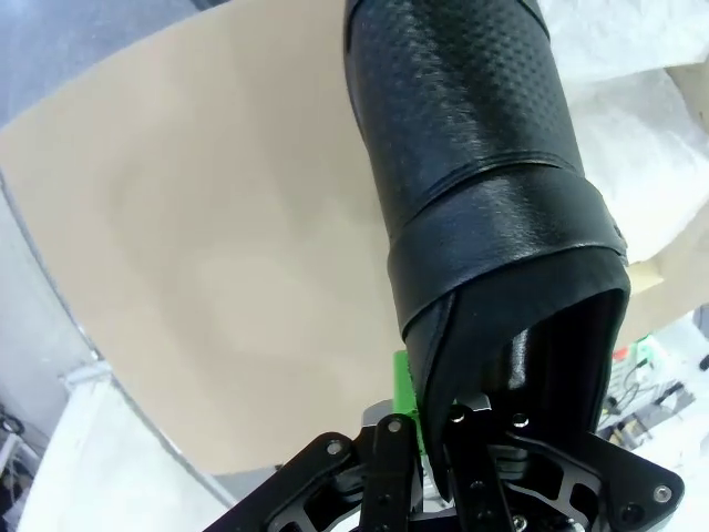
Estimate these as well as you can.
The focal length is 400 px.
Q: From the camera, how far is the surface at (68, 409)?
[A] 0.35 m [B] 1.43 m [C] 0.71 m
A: B
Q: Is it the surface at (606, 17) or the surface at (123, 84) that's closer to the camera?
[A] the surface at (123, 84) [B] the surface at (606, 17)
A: B
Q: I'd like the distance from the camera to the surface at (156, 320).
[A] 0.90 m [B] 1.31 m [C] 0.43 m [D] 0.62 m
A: C
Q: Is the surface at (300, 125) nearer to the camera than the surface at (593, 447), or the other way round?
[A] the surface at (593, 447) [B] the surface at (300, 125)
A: A
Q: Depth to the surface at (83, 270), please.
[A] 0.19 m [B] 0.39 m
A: B
